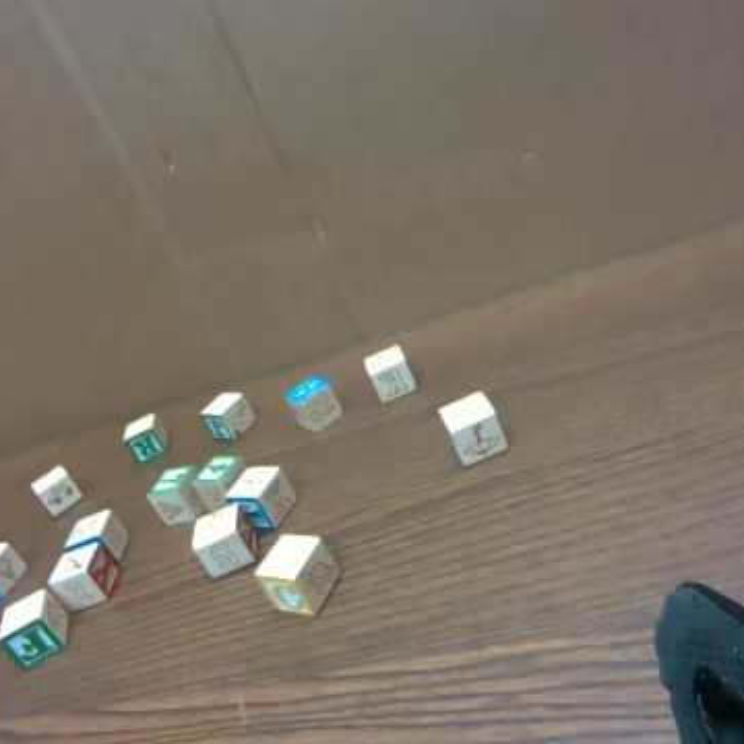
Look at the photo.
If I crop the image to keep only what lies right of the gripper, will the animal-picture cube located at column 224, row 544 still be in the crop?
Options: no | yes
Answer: no
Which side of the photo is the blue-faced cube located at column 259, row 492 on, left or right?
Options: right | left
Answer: left
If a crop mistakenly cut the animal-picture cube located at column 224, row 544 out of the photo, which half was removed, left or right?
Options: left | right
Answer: left
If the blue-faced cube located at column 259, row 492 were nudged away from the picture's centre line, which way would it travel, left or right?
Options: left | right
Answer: left
